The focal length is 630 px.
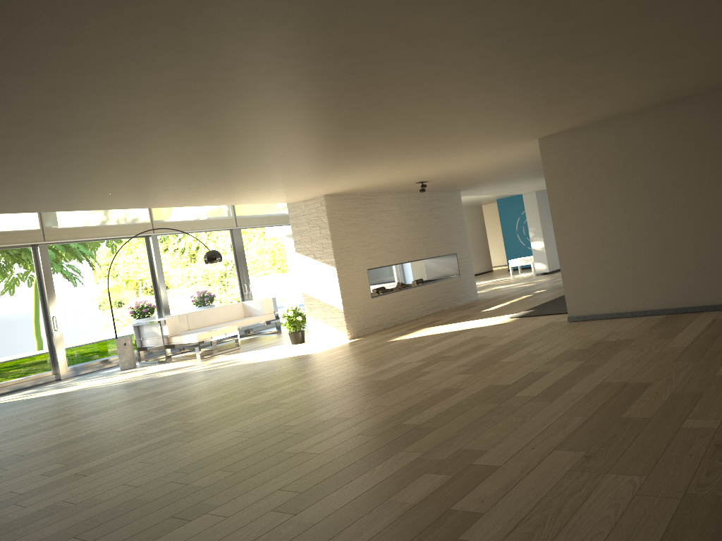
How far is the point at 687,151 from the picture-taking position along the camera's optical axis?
5716mm

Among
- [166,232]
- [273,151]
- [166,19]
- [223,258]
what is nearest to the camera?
[166,19]

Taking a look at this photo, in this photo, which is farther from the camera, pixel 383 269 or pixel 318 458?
pixel 383 269

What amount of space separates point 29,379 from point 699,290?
8771 millimetres

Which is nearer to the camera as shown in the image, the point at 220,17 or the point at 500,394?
the point at 220,17

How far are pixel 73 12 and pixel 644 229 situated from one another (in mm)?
5404

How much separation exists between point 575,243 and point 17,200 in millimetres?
5191

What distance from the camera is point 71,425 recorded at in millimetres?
5492

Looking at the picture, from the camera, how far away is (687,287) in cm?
583

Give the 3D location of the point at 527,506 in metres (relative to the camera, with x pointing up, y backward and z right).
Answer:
(-0.88, -2.26, 0.60)

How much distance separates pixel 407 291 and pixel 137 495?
6607mm

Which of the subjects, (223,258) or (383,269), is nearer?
(223,258)

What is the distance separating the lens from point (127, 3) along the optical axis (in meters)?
2.08

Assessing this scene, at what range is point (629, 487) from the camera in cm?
227

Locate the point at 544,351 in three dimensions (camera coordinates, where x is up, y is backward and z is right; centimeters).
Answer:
(-74, -514, 151)

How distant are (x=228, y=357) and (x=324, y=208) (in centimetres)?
249

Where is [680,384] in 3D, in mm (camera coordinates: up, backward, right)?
(-685, -3491, 1782)

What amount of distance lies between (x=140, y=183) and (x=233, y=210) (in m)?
7.02

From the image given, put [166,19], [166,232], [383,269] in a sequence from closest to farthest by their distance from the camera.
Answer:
[166,19] < [166,232] < [383,269]

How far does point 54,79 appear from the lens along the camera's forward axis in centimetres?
264

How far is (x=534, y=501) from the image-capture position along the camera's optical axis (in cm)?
229

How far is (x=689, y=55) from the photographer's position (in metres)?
4.10

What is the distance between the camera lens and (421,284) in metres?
10.3
